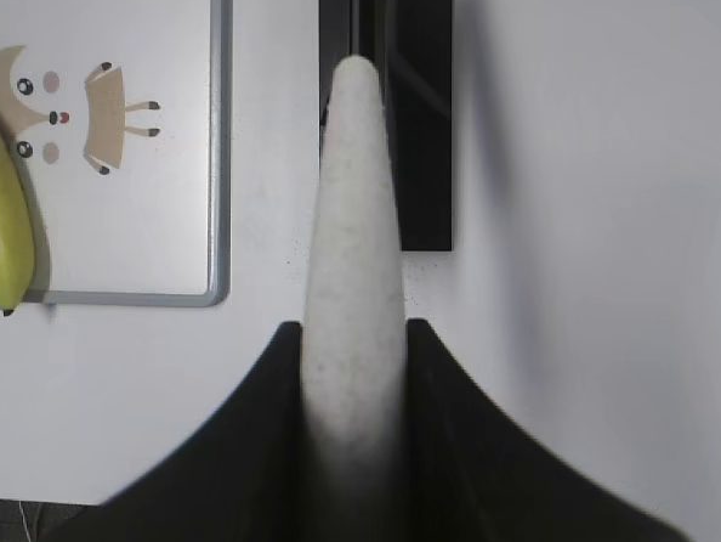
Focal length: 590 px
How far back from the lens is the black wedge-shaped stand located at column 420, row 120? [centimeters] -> roughly 34 centimetres
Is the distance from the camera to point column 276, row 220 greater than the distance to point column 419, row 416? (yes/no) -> yes
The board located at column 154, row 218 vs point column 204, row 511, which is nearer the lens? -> point column 204, row 511
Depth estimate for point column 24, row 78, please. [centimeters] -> roughly 36 centimetres
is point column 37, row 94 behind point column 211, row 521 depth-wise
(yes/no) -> yes
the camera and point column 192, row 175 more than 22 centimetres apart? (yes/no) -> yes
